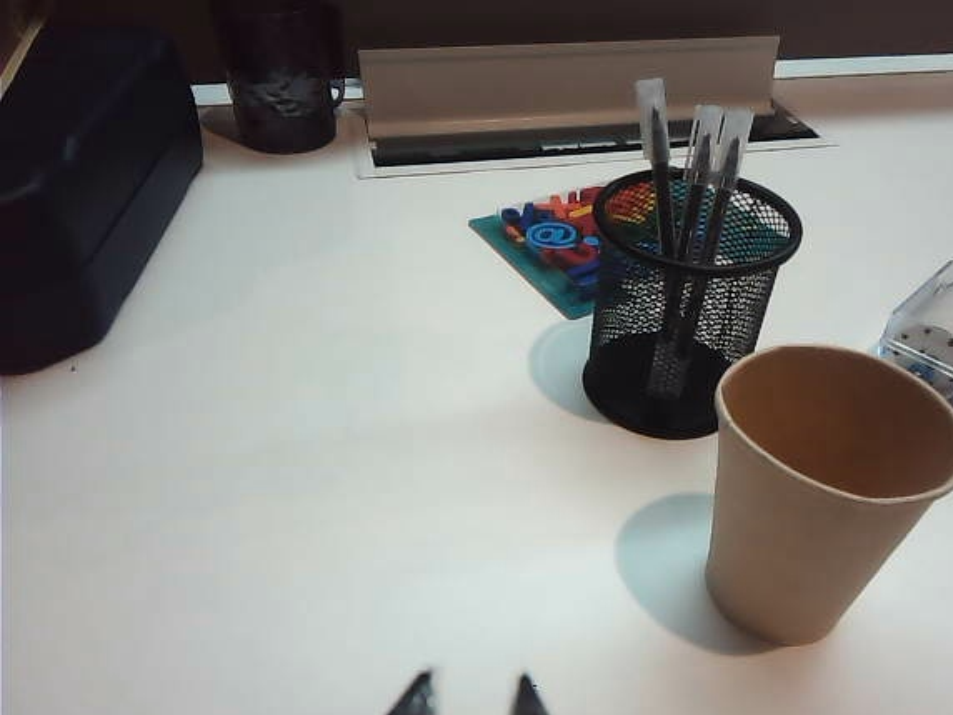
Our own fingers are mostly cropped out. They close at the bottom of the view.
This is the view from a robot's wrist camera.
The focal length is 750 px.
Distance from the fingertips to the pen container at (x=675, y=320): 24.7 cm.
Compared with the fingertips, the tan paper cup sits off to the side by 11.7 cm right.
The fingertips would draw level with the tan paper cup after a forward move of 17.8 cm.
